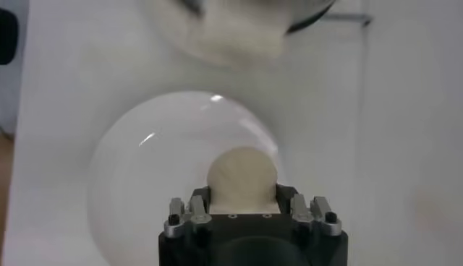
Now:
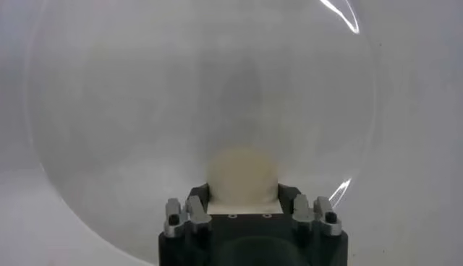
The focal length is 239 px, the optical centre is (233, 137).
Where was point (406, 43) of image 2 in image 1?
[309, 163]
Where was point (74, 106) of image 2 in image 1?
[108, 187]
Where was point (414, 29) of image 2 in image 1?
[314, 155]
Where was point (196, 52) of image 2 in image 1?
[183, 160]
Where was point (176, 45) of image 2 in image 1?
[172, 155]
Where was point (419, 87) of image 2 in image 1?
[316, 189]
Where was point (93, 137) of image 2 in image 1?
[115, 205]
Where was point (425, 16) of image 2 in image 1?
[321, 148]
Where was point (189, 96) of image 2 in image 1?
[175, 185]
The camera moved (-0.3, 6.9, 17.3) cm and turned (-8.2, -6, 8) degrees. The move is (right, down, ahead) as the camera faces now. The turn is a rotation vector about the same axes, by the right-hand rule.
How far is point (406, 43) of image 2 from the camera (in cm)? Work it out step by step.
In image 1: (309, 163)
Lens distortion: small
Without the rotation = (309, 163) rotated by (8.2, 6, -8) degrees = (338, 116)
Parallax in y = 116 − 43 = 73 px
Pixels from centre = 116 − 137 = -21 px
Depth = (focal length × move down − pixels from centre × move ahead) / parallax = (239 × 6.9 − (-21) × 17.3) / 73 = (1649.1 − (-363.3)) / 73 = 2012.4 / 73 = 27.6 cm
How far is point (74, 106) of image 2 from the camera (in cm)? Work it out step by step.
In image 1: (108, 187)
Lens distortion: small
Without the rotation = (108, 187) rotated by (8.2, 6, -8) degrees = (146, 165)
Parallax in x = 146 − 74 = 72 px
Pixels from centre = 146 − 233 = -87 px
Depth = (focal length × move right − pixels from centre × move ahead) / parallax = (239 × (-0.3) − (-87) × 17.3) / 72 = (-71.7 − (-1505.1)) / 72 = 1433.4 / 72 = 19.9 cm
